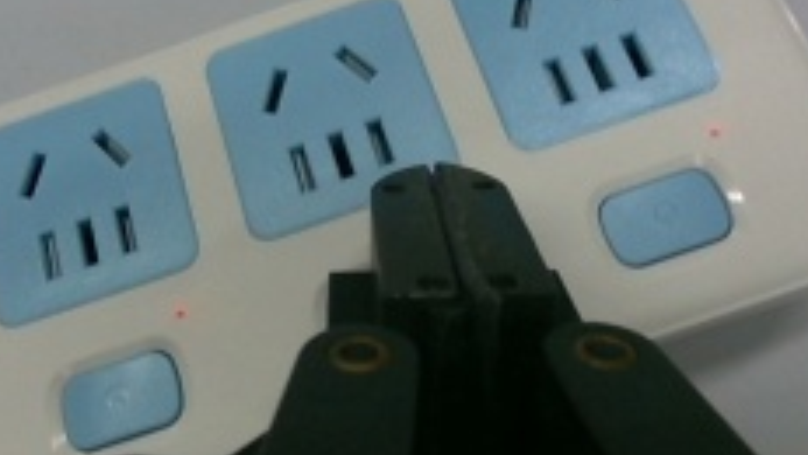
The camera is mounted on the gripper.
**Question:** In a mirrored, selfie-style preview of this shot, which way from the blue switch at (x=666, y=218) is the power strip at (x=68, y=257): right or left?
**Answer:** Right.

**Question:** If a box is put right beside the blue switch at (x=666, y=218) on its left-hand side in the picture, is it horizontally closer to the power strip at (x=68, y=257) than the blue switch at (x=666, y=218) is?
**Answer:** Yes.

